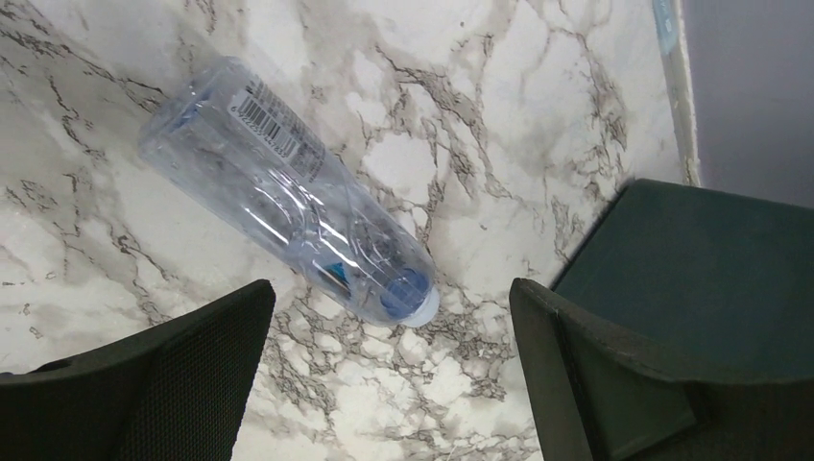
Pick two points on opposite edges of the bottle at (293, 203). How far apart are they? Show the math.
True size ~ 17.5 cm
Edges: (178, 97), (422, 323)
Size in pixels = sqrt((422 - 178)**2 + (323 - 97)**2) = 333 px
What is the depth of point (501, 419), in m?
0.446
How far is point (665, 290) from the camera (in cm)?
33.2
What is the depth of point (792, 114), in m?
0.375
